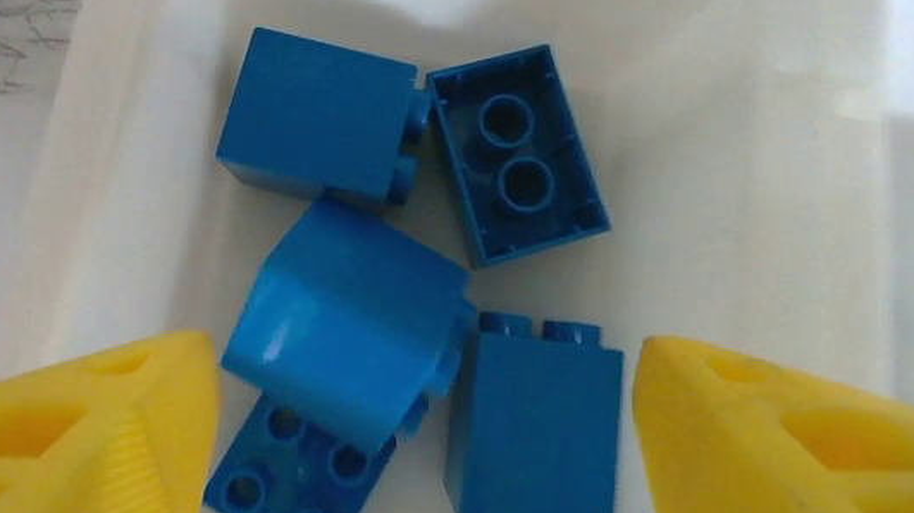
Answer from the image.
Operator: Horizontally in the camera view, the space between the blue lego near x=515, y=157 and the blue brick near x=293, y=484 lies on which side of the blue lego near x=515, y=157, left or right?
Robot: left
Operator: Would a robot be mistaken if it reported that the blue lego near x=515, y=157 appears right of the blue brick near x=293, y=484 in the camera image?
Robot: no
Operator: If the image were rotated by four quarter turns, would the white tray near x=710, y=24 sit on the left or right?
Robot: right
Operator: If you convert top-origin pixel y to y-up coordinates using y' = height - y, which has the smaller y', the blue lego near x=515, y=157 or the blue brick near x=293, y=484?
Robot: the blue brick
